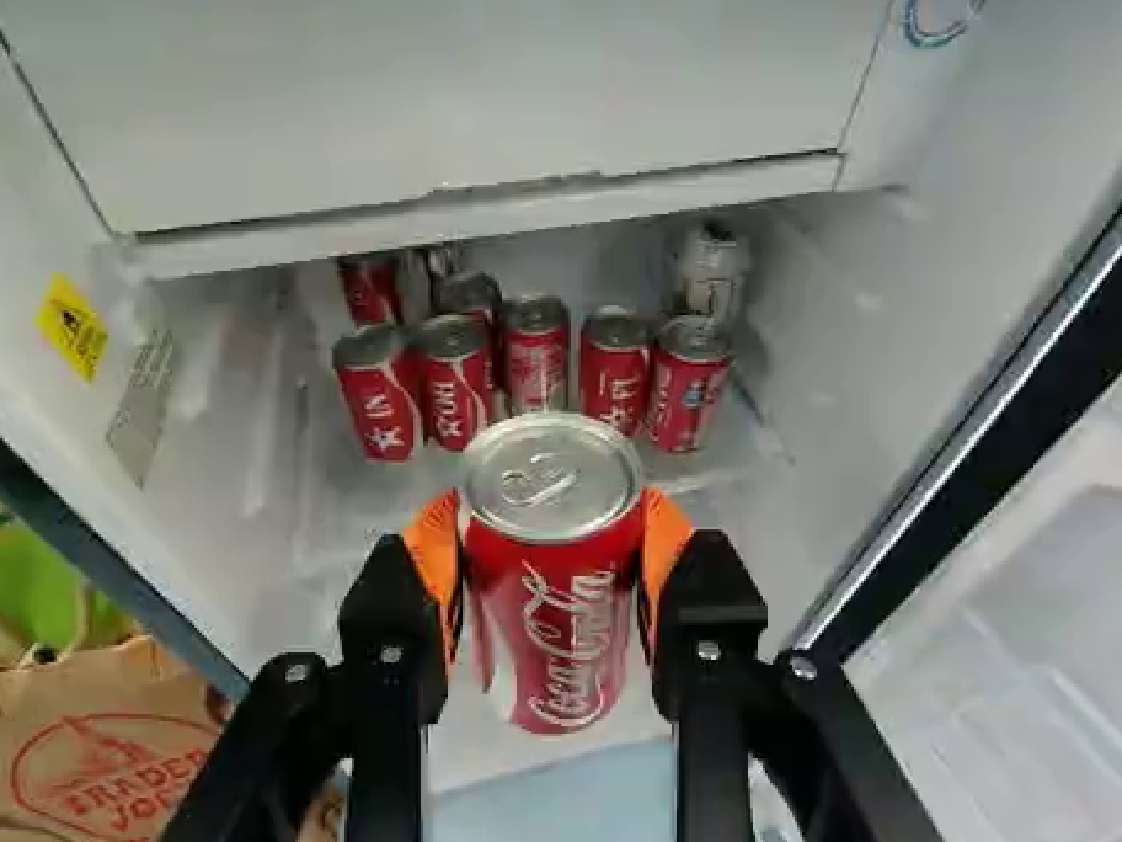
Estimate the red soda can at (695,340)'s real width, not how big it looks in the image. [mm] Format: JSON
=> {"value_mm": 50}
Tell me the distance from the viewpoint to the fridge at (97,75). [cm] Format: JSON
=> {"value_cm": 18.3}
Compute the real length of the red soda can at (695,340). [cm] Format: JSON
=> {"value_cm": 10.5}
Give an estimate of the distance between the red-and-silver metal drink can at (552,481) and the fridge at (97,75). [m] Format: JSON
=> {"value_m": 0.194}
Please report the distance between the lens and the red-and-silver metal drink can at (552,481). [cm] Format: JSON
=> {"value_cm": 17.4}
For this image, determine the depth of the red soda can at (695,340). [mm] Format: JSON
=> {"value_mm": 428}
